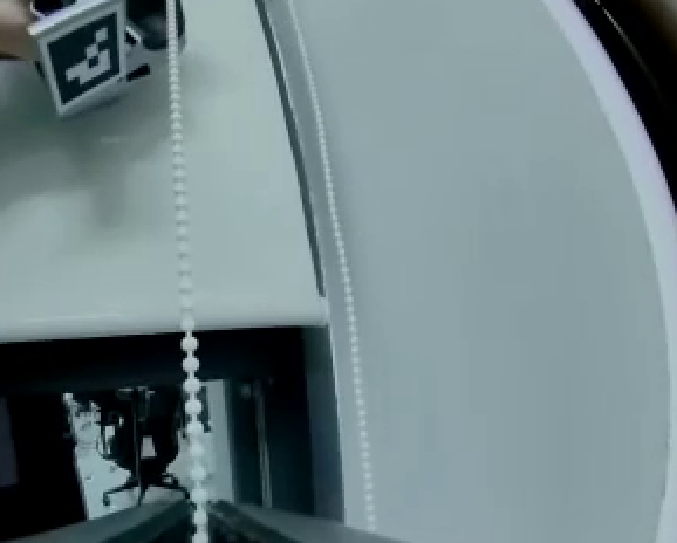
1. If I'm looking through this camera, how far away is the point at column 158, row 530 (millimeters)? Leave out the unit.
65
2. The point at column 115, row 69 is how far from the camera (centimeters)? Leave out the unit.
17.7
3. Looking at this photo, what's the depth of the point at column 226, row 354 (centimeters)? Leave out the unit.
29.4
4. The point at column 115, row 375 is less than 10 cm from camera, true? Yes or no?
no
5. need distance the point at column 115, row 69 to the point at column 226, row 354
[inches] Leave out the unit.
9.3
